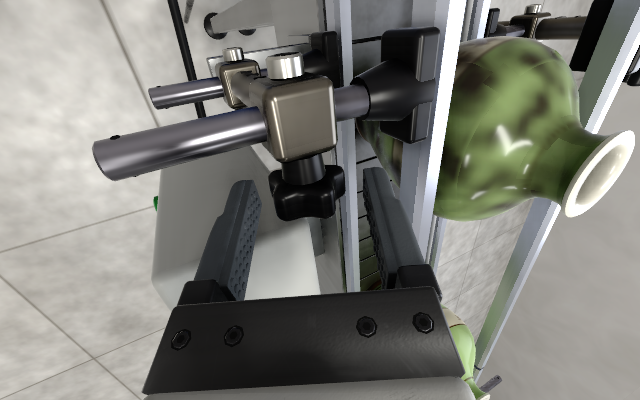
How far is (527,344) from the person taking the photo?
282.7 centimetres

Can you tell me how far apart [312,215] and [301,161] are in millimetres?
22

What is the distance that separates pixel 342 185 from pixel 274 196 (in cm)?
3.0

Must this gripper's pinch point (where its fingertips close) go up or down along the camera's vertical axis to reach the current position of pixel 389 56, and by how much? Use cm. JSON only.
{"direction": "up", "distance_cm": 5.3}

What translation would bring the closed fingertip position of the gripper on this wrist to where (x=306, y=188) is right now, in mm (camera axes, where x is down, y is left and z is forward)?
(2, 0, -29)

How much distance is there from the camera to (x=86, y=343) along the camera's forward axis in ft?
3.56

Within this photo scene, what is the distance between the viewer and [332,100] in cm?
8.9

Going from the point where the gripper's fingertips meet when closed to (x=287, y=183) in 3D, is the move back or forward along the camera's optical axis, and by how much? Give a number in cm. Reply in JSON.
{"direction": "back", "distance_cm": 2.5}

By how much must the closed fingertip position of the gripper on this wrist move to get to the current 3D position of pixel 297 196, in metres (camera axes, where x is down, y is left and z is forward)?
(0.005, 0.004, -0.029)

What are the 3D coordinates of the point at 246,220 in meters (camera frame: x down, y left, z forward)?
(0.008, 0.030, 0.110)

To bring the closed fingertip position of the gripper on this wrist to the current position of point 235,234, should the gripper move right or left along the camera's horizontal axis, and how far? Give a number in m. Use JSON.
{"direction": "left", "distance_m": 0.027}

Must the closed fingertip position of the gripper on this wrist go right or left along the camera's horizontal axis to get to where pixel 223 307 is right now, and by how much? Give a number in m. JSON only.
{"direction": "left", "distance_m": 0.020}

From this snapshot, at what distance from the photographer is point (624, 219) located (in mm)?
1800

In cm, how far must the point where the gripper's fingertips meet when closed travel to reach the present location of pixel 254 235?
3.5

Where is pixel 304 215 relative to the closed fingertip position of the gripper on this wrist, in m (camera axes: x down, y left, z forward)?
(0.013, 0.001, -0.024)

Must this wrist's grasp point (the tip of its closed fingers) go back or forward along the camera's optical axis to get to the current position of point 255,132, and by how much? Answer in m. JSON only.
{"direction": "back", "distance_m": 0.041}

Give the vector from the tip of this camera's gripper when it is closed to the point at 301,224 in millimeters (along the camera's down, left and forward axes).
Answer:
(21, 6, 30)

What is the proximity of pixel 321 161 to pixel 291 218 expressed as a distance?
2.5 cm

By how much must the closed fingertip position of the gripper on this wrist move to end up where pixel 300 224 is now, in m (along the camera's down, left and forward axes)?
(0.021, 0.007, 0.030)

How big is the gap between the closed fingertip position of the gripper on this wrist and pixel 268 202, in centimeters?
6.0
